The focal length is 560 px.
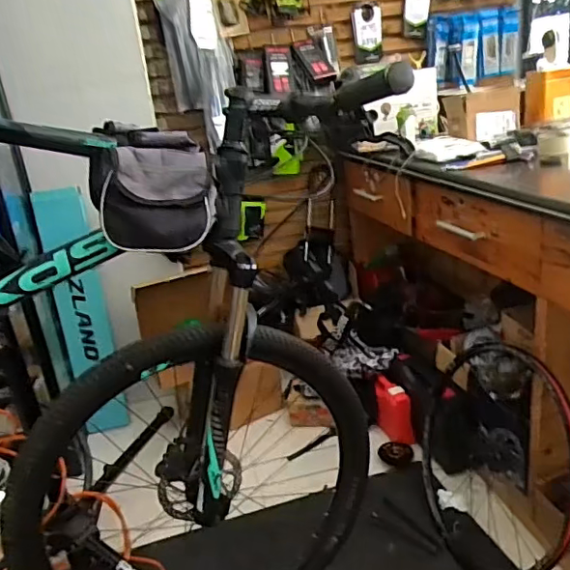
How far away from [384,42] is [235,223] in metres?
1.668

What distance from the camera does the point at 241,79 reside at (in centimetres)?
225.1

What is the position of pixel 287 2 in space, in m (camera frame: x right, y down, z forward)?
(0.009, -1.084, 2.138)

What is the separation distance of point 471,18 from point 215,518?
2.074 meters

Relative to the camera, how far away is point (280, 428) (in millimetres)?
2063

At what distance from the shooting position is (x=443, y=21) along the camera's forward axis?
86.40 inches

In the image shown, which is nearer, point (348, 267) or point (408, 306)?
point (408, 306)

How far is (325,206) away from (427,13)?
89.0 cm

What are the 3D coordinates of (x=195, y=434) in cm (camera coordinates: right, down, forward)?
(-16.7, 27.9, 104.1)

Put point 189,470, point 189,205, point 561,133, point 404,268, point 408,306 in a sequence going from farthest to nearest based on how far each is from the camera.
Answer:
point 404,268 → point 408,306 → point 561,133 → point 189,470 → point 189,205

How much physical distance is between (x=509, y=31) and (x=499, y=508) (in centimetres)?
191.7

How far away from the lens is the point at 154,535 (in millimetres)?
1035

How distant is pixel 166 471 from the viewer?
1002 mm

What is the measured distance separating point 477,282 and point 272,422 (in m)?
0.901

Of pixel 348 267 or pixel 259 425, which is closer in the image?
pixel 259 425

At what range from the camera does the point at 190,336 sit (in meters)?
0.925

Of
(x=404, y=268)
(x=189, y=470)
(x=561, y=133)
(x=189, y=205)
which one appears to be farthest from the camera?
(x=404, y=268)

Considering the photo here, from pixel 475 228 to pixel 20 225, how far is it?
4.749 ft

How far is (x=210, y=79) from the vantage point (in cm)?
212.9

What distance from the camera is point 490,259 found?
1350 mm

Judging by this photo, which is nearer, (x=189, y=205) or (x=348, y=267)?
(x=189, y=205)

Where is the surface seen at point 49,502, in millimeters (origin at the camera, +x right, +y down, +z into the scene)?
(-505, 468, 1196)

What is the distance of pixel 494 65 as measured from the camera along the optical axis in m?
2.296
